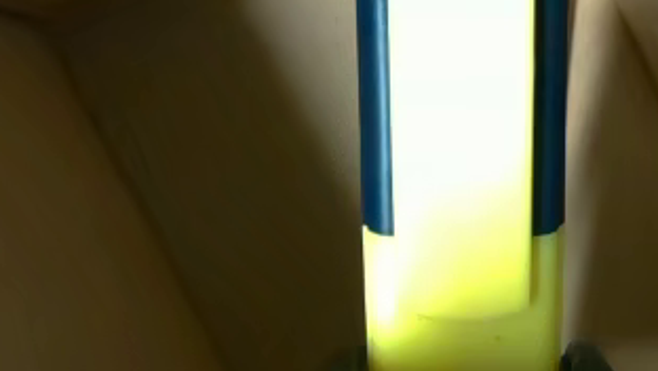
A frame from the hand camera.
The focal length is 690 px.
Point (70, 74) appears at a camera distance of 17.9 centimetres.
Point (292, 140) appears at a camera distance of 17.4 centimetres.
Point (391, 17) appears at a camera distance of 7.1 centimetres.
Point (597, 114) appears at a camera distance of 16.2 centimetres.
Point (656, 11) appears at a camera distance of 13.9 centimetres.
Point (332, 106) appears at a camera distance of 17.2 centimetres.
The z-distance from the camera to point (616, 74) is 16.1 centimetres.
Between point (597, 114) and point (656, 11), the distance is 3.2 centimetres.
